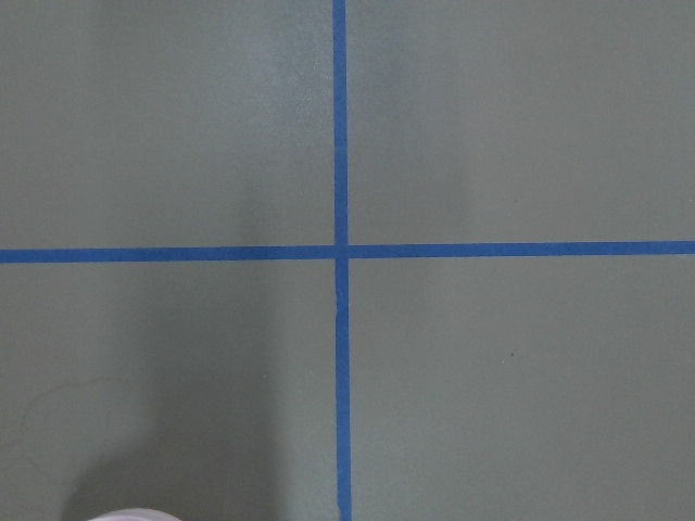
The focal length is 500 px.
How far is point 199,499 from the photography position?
0.355 m

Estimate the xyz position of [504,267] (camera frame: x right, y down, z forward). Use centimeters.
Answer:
(11.8, 0.7, 37.7)

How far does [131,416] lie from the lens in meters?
0.358

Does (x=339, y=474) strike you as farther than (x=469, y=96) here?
No

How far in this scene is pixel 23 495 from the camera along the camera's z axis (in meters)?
0.351

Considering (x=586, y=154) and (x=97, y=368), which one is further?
(x=586, y=154)

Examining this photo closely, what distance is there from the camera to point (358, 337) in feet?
1.209

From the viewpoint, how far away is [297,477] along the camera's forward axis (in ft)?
1.177

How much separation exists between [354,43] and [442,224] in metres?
0.154

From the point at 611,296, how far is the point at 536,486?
151mm

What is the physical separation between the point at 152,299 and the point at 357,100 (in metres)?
0.213

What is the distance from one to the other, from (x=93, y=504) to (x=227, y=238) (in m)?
0.210

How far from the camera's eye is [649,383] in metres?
0.374

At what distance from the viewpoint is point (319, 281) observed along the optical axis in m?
0.371

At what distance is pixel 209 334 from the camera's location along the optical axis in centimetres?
36.4

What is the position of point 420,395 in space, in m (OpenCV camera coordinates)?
(0.054, 0.100, 0.367)

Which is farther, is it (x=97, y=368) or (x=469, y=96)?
(x=469, y=96)

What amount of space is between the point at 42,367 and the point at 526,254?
0.363m

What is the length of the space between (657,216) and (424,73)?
0.211 metres

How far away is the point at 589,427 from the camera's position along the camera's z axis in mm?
370

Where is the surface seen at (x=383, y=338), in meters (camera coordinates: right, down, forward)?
(0.027, 0.059, 0.369)
